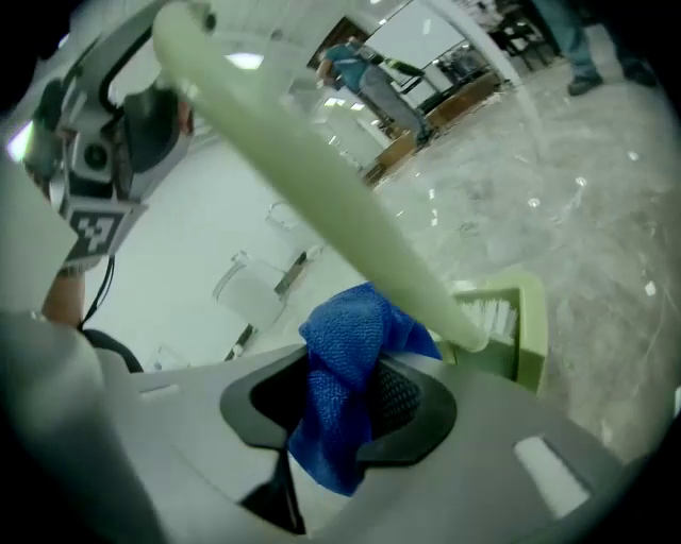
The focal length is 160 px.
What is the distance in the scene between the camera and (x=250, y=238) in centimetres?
192.8

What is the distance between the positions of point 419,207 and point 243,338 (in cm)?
199.9

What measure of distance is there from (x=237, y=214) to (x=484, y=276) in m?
2.448

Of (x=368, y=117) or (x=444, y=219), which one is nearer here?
(x=444, y=219)

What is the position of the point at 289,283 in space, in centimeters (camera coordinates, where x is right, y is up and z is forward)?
(-58.6, -21.2, 176.7)

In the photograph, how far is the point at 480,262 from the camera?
0.224m

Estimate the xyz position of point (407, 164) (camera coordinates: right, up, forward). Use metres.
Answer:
(0.702, 1.079, 1.490)

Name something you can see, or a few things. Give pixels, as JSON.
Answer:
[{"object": "handle", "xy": [310, 182]}, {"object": "bunched blue cloth", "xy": [343, 398]}]

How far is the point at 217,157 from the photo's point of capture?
6.048 ft

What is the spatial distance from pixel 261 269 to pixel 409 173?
1.875 m

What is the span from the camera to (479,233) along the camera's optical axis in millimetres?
262

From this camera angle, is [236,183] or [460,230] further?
[236,183]

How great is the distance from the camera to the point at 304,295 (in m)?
0.952

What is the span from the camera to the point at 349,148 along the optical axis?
3.986m

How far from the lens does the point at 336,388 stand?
0.234 feet

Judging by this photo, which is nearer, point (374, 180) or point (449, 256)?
point (449, 256)

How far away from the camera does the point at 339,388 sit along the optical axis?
71mm

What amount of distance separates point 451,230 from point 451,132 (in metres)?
1.495
